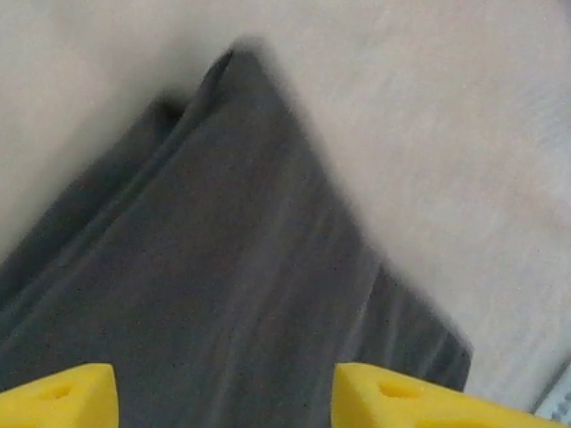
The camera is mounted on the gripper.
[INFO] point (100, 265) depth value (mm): 175
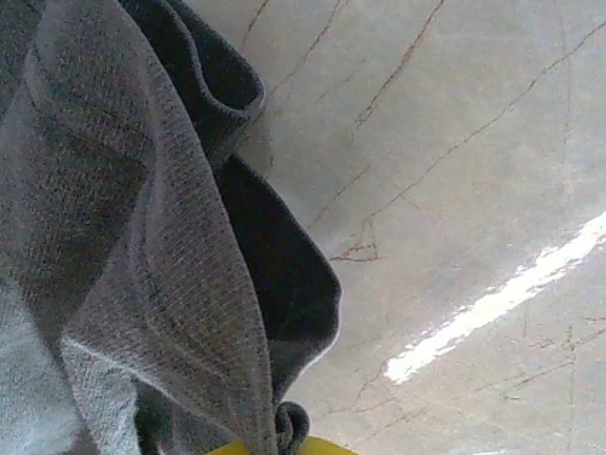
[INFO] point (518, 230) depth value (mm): 112
